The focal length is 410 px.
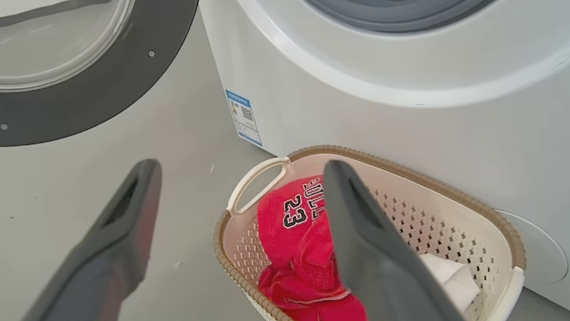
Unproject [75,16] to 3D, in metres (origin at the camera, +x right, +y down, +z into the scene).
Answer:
(-0.244, -0.167, 0.436)

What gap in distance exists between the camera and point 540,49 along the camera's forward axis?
0.35 meters

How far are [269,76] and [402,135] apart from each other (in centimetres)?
21.6

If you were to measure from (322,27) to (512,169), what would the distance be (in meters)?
0.26

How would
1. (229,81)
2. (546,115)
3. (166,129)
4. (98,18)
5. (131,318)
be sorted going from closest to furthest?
(546,115)
(98,18)
(131,318)
(229,81)
(166,129)

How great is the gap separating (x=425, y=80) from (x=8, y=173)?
931 millimetres

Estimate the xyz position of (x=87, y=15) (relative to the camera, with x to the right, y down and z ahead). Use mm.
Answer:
(-233, -171, 445)

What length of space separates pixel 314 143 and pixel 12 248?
0.60 m

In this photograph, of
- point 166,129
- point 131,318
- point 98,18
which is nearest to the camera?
point 98,18

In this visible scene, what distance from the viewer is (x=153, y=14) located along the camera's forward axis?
0.50 meters

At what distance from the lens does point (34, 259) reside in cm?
71.1

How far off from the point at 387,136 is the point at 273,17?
217 millimetres

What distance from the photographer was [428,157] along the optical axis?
509mm

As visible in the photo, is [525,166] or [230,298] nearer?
[525,166]

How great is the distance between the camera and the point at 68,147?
3.054ft

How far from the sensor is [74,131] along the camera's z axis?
530 mm

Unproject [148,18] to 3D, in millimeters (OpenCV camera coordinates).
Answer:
(-175, -182, 497)

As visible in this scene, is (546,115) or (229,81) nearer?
(546,115)

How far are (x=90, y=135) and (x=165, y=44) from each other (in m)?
0.53

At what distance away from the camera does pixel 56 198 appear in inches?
32.13

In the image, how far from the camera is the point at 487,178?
0.47m

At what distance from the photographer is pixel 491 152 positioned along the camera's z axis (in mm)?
442

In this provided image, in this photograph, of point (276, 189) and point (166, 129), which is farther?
point (166, 129)
